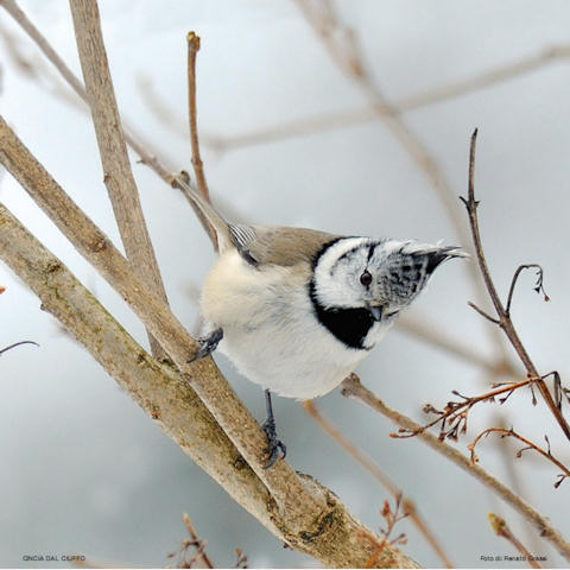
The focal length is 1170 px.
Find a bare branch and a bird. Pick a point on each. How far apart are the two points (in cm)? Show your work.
Bare branch: pixel (194, 132), depth ≈ 33.1 cm
Bird: pixel (305, 302), depth ≈ 32.8 cm
Difference across the image ≈ 5.8 cm
Depth difference = 33.1 - 32.8 = 0.3 cm
Total distance = √(difference across the image² + depth difference²) = √(5.8² + 0.3²) = 5.8 cm
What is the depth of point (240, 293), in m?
0.33
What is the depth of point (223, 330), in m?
0.33
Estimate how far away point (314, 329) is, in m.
0.33
